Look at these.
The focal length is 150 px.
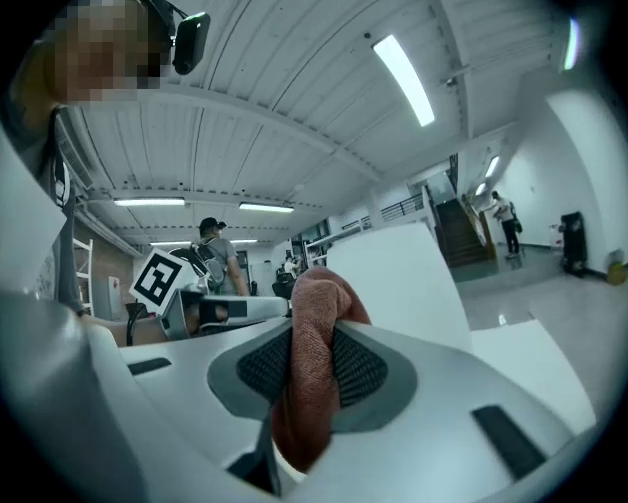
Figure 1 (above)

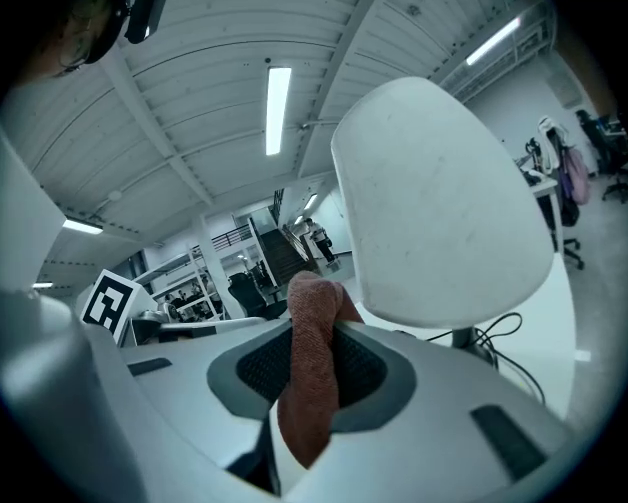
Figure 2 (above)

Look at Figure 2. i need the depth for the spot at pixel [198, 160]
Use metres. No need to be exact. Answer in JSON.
{"value_m": 1.7}
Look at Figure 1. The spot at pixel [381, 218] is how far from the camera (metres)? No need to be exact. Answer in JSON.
{"value_m": 3.2}
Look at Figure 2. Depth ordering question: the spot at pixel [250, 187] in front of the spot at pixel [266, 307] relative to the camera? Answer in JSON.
{"value": false}
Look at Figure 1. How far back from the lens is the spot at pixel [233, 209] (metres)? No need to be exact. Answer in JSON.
{"value_m": 3.3}
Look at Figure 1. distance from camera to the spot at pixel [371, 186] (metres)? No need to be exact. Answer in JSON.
{"value_m": 3.2}
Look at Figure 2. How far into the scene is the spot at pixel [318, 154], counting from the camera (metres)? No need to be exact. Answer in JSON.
{"value_m": 3.0}
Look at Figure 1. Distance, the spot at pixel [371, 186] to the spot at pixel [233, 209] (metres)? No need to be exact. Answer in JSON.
{"value_m": 3.4}
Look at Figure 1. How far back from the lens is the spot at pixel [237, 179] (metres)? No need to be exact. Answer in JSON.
{"value_m": 2.4}
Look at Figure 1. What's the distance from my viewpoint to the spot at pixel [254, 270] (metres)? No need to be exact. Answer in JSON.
{"value_m": 5.1}
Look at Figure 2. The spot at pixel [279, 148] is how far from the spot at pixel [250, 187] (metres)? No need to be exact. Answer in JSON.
{"value_m": 1.6}
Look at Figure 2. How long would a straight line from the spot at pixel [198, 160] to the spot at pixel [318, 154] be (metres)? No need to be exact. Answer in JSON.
{"value_m": 2.4}
